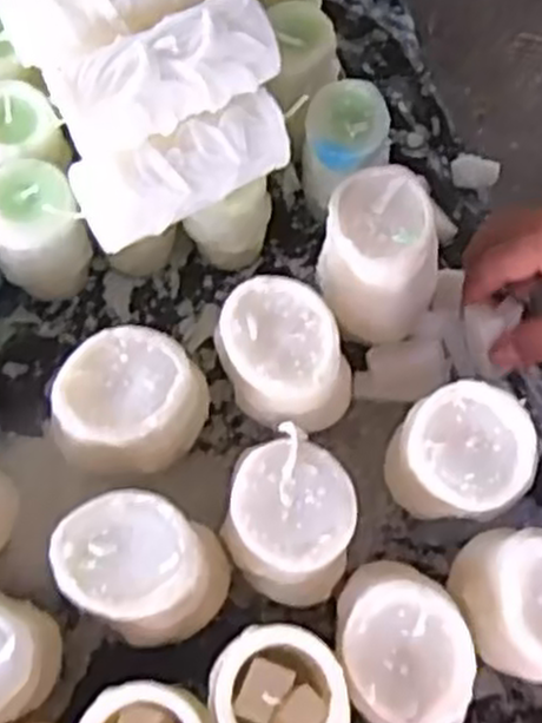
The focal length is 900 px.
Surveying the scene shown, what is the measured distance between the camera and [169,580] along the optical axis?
429 millimetres

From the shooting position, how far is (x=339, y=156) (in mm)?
504

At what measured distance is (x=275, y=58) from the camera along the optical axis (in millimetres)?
435

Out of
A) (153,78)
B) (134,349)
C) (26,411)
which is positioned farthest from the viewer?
(26,411)

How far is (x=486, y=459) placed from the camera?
455 millimetres

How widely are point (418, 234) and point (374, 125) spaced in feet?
0.24

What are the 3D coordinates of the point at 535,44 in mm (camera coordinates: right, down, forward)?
(426, -515, 1415)

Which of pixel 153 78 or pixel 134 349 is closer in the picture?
pixel 153 78

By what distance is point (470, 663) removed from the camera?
428 mm

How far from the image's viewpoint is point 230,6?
0.43 metres

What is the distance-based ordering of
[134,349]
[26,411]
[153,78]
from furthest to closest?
[26,411] > [134,349] > [153,78]

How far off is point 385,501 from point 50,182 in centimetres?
26.9

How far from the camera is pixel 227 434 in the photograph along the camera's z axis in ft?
1.84

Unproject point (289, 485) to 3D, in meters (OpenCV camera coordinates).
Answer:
(0.009, 0.058, 0.447)

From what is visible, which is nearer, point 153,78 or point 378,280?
point 153,78

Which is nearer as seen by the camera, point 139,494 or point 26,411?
point 139,494

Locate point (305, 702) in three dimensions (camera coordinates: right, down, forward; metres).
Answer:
(0.016, 0.155, 0.436)

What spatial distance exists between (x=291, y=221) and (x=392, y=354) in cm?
13.0

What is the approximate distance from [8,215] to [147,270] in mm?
125

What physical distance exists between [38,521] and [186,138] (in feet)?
0.78

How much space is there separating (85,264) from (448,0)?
3.684 feet

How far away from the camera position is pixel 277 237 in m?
0.60

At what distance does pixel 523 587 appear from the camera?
433 mm
